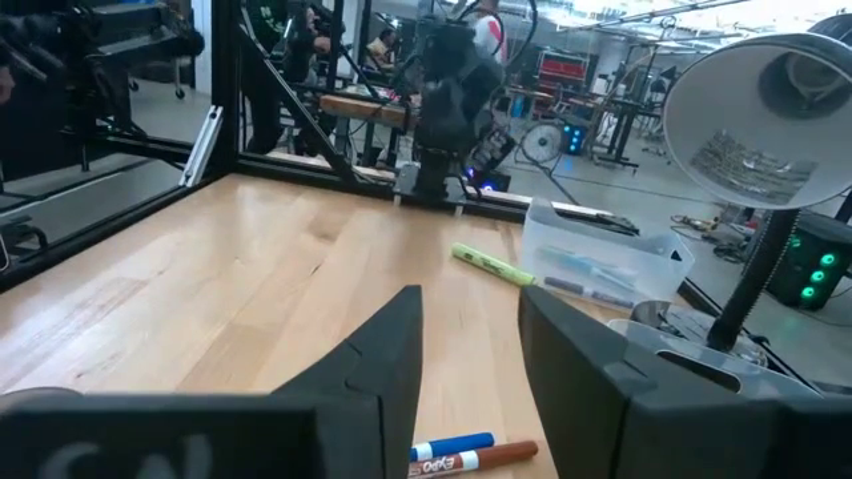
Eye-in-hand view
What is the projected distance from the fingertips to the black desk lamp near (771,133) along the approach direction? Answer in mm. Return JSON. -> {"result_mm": 254}
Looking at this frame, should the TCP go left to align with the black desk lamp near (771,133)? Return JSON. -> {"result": false}
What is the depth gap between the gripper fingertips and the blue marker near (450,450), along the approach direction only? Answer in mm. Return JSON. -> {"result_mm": 129}
